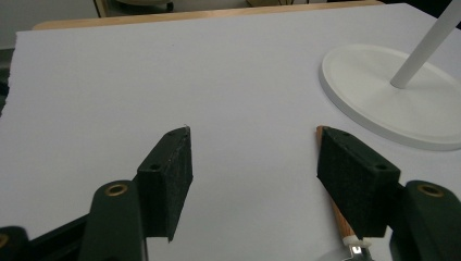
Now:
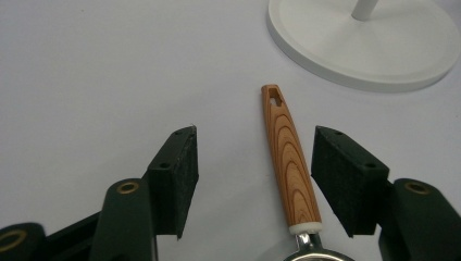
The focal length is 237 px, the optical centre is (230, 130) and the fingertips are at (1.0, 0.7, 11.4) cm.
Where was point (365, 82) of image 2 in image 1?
[403, 136]
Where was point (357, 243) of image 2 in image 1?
out of view
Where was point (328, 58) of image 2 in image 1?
[372, 113]
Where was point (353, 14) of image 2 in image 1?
[392, 82]
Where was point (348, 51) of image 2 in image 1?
[388, 110]
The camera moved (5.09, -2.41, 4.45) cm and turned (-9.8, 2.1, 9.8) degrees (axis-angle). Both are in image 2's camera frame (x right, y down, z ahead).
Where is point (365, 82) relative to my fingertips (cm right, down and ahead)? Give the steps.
Match in image 1: (403, 136)
Lens distortion: small
With the camera's turn undone = (403, 136) rotated by (9.8, -2.1, -9.8) degrees = (389, 67)
Parallax in x = 389 - 365 = 24 px
Pixels from centre = 389 - 230 = 159 px
Depth = (focal length × move right - pixels from centre × move ahead) / parallax = (237 × 5.09 - 159 × 4.45) / 24 = (1206.33 - 707.55) / 24 = 498.78 / 24 = 20.8 cm
Right of the camera = (x - centre x) × depth / focal length = (365 - 230) × 20.8 / 237 = 11.8 cm
Down from the camera = (y - centre y) × depth / focal length = (82 - 130) × 20.8 / 237 = -4.2 cm
Offset = (right, down, depth) - fingertips = (11.8, -4.2, 20.8) - (1.0, 0.7, 11.4) = (10.8, -4.9, 9.4) cm
If I closed now, would that point be between the fingertips? no
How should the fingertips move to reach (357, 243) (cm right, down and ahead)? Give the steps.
Match in image 1: out of view, so can't triangulate
Depth ≈ 14.8 cm
Right of the camera = (x - centre x) × depth / focal length = (357 - 230) × 14.8 / 237 = 7.9 cm
Down from the camera = (y - centre y) × depth / focal length = (243 - 130) × 14.8 / 237 = 7.1 cm
Offset = (right, down, depth) - fingertips = (7.9, 7.1, 14.8) - (1.0, 0.7, 11.4) = (6.9, 6.4, 3.4) cm
If I closed now, would that point be between the fingertips? no
